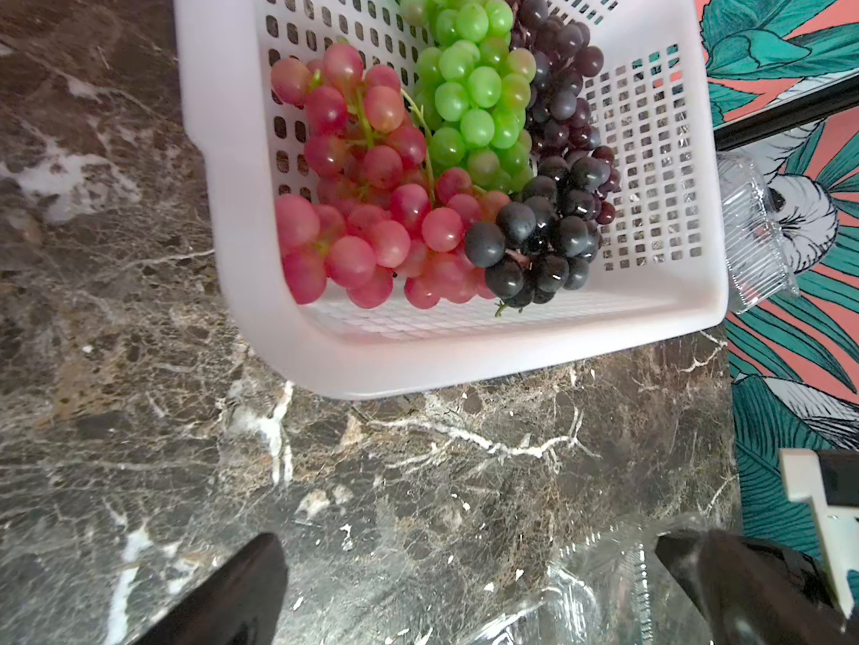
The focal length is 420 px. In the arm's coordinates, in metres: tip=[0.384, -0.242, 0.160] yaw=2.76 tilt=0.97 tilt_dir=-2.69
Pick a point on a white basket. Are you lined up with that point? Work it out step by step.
White basket: pixel (650, 272)
Where the gripper would land if it went straight down: (271, 475)
Error right in the picture ≈ 0.255 m
Error up in the picture ≈ 0.126 m
Picture right, in the arm's axes = (cos(yaw), sin(yaw)) = (cos(2.76), sin(2.76)) = (-0.928, 0.372)
Picture up, in the arm's axes = (-sin(yaw), cos(yaw)) = (-0.372, -0.928)
Move = error right · picture right + error up · picture up = 0.255 · (-0.928, 0.372) + 0.126 · (-0.372, -0.928) = (-0.284, -0.022) m
New position = tip + move = (0.384, -0.242) + (-0.284, -0.022) = (0.100, -0.264) m
Length of the move = √((-0.284)² + (-0.022)²) = 0.285 m
Lined up (within 0.02 m)? 0.285 ≥ 0.02, so no
